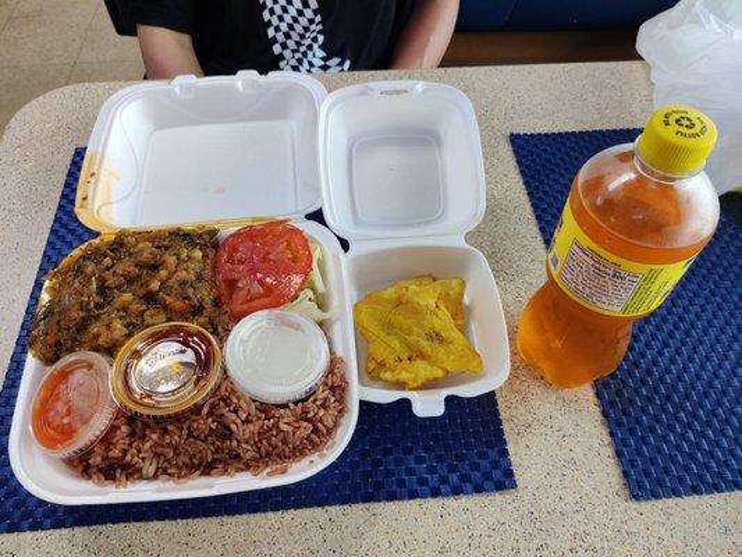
How far back from the tomato slice at pixel (262, 268) is the open styrofoam lid at pixel (203, 152) along the optical axis in cm?
Answer:
12.8 cm
Would you say the plastic condiment cup lid at pixel (166, 369) is behind the yellow bottle cap, depth-wise, from the camera's view?
Answer:
yep
Please report the distance between the lens and the orange soda bottle. Answer in cm.
Answer:
36.8 cm
